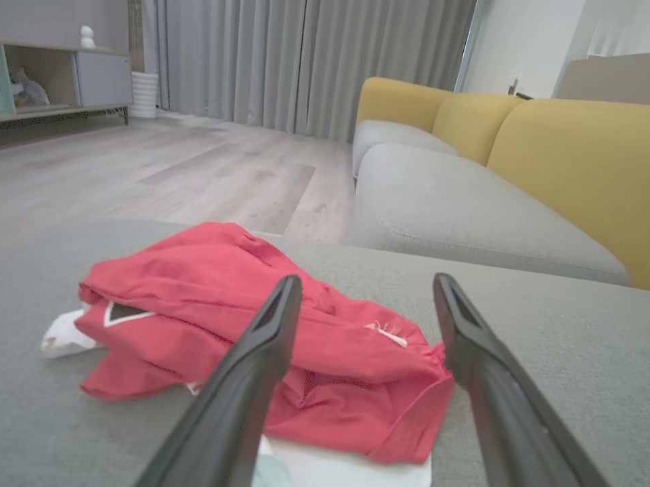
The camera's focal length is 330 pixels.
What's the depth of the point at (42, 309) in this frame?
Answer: 0.9 feet
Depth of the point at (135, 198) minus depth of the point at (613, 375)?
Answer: 3.9 feet
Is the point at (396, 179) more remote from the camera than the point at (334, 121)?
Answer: No
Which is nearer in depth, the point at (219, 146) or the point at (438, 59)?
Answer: The point at (219, 146)
